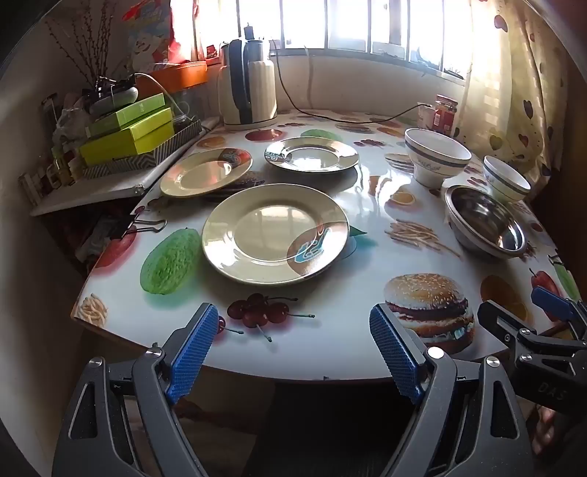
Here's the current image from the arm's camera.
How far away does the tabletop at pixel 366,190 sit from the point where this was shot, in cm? approximately 28.9 cm
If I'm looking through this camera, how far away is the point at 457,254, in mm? approximately 205 mm
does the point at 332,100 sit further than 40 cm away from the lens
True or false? true
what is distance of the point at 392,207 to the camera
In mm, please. approximately 264 mm
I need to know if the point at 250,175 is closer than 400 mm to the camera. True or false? true
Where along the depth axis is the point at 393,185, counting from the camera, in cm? approximately 30.0 cm
